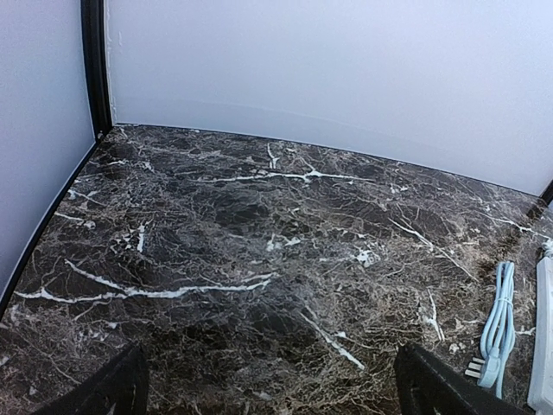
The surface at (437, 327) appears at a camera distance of 28.8 cm.
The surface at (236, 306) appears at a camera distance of 27.7 cm.
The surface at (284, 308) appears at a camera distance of 28.5 cm.
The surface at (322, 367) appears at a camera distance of 24.3 cm.
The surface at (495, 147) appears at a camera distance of 54.3 cm.
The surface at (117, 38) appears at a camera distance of 40.1 cm.
